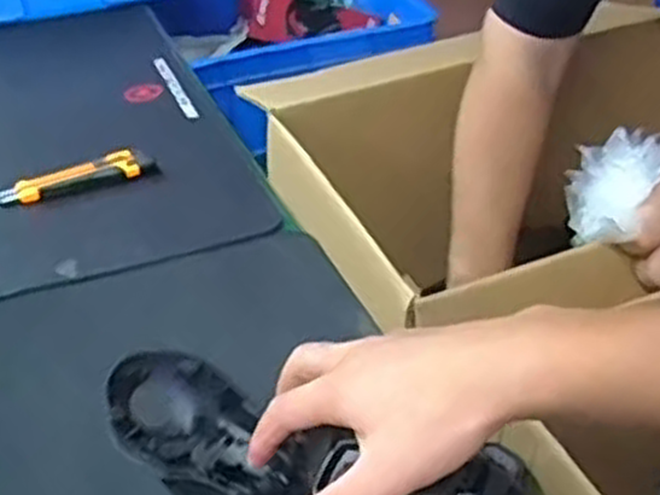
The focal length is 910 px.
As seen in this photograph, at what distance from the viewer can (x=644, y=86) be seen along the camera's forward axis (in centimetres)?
103.9

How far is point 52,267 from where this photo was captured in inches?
31.75

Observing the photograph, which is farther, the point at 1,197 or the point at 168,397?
the point at 1,197

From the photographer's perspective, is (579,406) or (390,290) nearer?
(579,406)

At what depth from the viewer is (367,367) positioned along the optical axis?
41.9cm

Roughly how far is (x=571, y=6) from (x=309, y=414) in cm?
58.4

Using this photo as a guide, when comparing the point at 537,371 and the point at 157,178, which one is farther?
the point at 157,178

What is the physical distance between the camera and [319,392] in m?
0.444

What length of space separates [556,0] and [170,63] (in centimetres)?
56.0

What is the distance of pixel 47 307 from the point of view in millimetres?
745

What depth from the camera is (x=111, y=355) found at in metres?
0.657

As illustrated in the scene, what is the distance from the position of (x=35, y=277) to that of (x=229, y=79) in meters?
0.658

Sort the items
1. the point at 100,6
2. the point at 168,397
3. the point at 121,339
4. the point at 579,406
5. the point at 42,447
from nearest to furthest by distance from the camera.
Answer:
the point at 579,406 < the point at 168,397 < the point at 42,447 < the point at 121,339 < the point at 100,6

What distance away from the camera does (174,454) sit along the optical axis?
51.2 centimetres

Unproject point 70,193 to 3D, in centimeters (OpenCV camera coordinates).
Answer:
(-26.5, -5.5, 92.6)

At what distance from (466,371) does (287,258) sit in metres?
0.413

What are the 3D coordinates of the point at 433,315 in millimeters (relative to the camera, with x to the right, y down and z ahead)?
(71, 47, 627)

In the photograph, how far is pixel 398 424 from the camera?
0.400m

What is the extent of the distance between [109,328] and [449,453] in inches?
14.52

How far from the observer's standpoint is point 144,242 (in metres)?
0.835

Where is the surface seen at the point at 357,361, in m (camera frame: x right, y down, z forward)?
(0.013, 0.054, 0.430)

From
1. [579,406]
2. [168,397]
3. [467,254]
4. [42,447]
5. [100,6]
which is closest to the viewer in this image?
[579,406]

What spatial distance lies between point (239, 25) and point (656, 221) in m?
1.207
